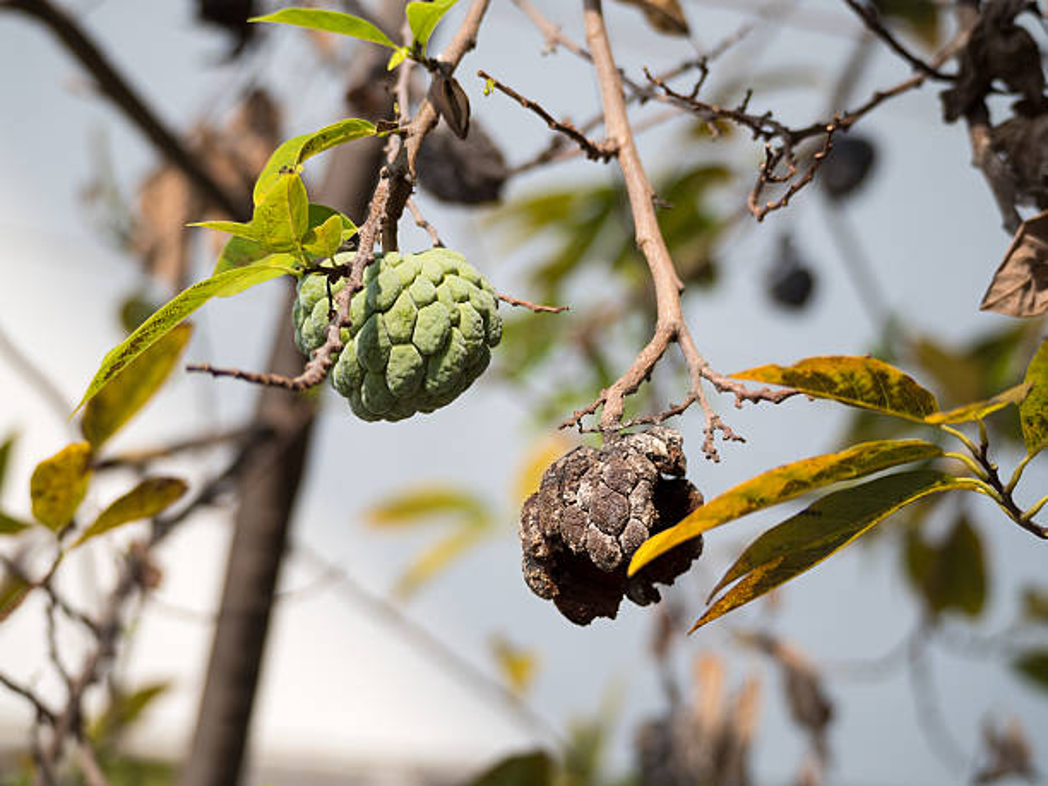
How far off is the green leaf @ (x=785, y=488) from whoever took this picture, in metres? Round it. 0.49 m.
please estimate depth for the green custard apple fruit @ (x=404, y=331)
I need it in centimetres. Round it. It's about 53 cm away.
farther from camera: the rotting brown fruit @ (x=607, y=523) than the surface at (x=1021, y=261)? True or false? false
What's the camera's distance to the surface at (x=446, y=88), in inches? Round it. About 21 in.
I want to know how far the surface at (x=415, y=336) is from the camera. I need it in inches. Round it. About 21 in from the camera.
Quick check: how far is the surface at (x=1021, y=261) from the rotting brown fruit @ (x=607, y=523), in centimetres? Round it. Looks like 23 cm.
